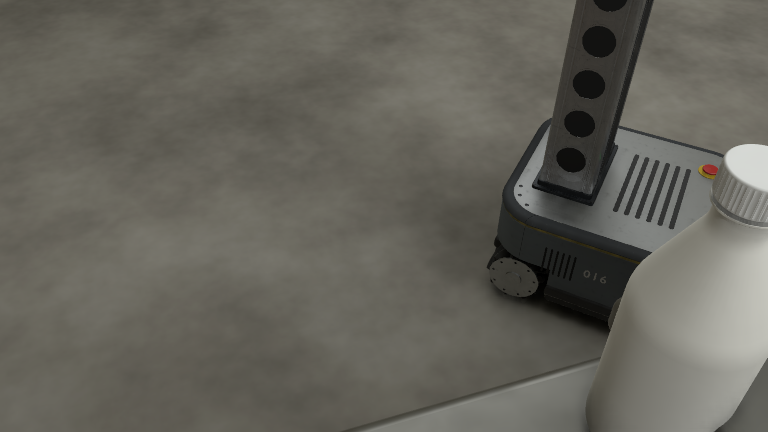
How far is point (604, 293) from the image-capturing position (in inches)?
57.71

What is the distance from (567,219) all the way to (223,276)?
77.0 centimetres

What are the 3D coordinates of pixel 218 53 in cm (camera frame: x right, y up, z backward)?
(-54.2, 53.2, -238.2)

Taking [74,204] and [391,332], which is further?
[74,204]

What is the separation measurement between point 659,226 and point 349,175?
32.06 inches

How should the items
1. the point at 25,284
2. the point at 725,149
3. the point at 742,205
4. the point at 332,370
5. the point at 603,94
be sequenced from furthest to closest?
the point at 725,149 > the point at 25,284 > the point at 332,370 > the point at 603,94 > the point at 742,205

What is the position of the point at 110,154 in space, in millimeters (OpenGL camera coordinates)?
(-745, 167, -1979)

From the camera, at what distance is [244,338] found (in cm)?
152.3

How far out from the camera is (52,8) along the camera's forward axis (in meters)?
2.600

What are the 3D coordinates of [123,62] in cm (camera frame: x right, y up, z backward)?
(-83.6, 49.3, -233.3)

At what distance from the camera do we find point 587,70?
1.302 m

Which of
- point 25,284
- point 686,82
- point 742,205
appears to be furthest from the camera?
point 686,82

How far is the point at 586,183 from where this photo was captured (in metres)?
1.453

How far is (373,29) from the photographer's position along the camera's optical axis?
8.247 feet

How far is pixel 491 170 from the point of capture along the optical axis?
1947 millimetres

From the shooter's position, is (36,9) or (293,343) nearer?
(293,343)

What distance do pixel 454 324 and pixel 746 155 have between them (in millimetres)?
1287

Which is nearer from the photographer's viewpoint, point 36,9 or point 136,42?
point 136,42

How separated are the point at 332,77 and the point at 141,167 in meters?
0.668

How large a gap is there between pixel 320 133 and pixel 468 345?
32.43 inches

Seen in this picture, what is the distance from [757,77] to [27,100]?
2.257m

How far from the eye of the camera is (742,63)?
2.373 meters

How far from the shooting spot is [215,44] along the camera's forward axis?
7.956ft
